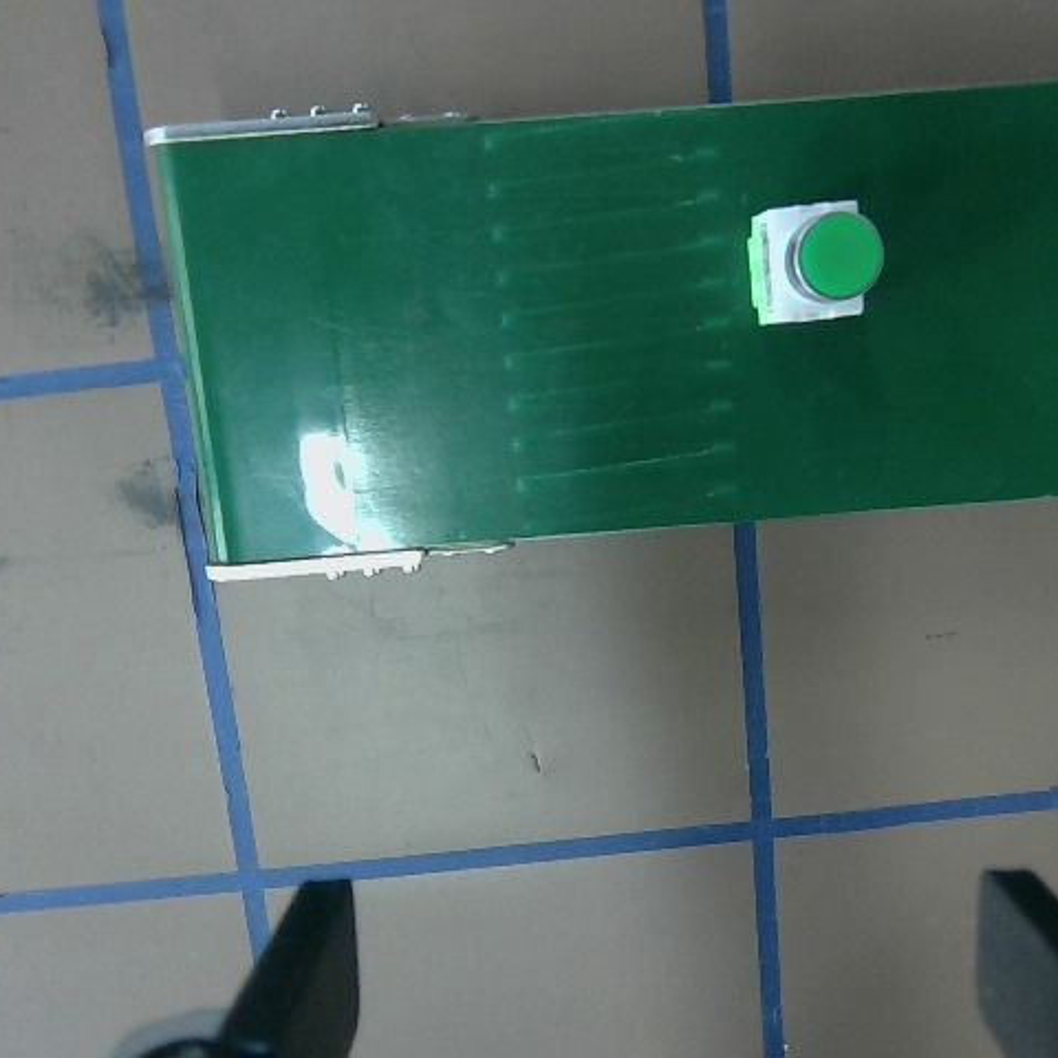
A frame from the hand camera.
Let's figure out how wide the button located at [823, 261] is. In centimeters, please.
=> 2.9 cm
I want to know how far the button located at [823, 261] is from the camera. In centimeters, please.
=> 34.8 cm
